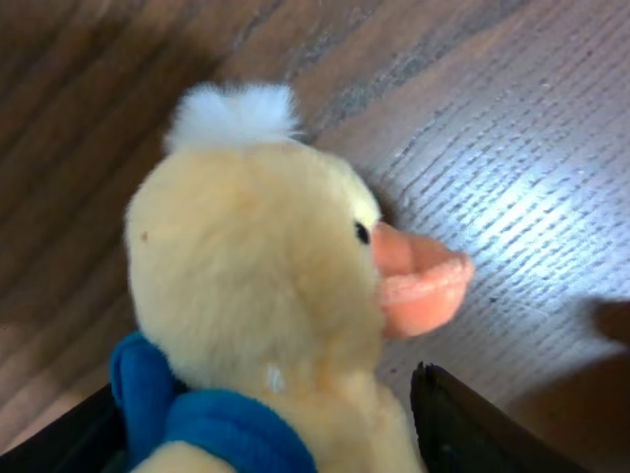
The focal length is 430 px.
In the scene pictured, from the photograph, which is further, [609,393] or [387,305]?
[609,393]

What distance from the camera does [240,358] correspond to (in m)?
0.069

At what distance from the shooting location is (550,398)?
0.474 ft

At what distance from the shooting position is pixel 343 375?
0.075m

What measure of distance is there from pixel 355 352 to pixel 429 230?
0.050m

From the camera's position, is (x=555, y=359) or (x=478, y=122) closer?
(x=478, y=122)

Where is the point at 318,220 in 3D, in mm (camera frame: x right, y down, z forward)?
(0, -3, 77)

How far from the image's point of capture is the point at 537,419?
0.147 m

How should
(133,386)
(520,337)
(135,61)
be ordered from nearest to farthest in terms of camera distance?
(133,386)
(135,61)
(520,337)

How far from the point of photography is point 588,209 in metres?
0.120

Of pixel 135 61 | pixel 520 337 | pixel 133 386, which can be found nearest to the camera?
pixel 133 386

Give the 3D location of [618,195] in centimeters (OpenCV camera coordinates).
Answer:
(8.1, -1.1, 12.0)

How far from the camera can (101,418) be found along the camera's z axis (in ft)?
0.216

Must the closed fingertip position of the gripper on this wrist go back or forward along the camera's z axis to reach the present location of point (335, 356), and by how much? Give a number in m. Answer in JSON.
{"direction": "back", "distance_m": 0.020}

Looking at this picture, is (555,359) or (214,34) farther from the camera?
(555,359)

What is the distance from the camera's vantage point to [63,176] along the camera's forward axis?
9.7 cm

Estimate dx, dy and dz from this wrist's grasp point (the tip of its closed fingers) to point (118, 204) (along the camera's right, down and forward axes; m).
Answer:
(-0.040, -0.042, 0.006)

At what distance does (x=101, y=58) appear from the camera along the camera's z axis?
0.293 feet

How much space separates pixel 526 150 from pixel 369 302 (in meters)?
0.062

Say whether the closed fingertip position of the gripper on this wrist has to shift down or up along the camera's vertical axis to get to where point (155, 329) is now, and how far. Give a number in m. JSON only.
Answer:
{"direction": "up", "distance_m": 0.018}

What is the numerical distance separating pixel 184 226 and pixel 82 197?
4.5 centimetres

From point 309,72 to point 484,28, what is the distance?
1.61 inches

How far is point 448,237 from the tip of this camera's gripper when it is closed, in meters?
0.060

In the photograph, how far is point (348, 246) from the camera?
80mm

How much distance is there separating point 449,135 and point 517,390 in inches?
3.46

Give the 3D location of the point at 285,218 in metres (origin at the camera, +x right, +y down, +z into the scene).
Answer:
(-0.005, -0.003, 0.075)

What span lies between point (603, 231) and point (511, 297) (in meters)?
0.030
